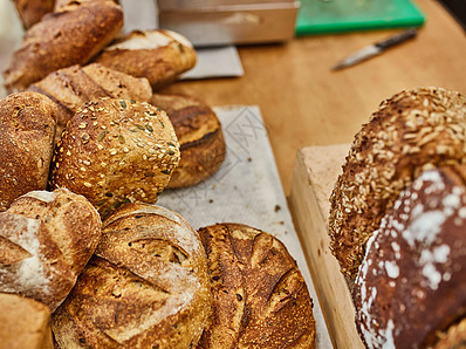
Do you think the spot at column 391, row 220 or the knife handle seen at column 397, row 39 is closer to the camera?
The spot at column 391, row 220, by the look of it.
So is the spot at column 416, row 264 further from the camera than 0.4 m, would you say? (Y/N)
Y
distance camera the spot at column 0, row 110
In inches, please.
Looks like 39.0 in.
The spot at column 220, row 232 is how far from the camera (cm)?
Around 103.5 cm.
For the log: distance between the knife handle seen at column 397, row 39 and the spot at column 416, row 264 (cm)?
About 77.0 cm, straight-line.
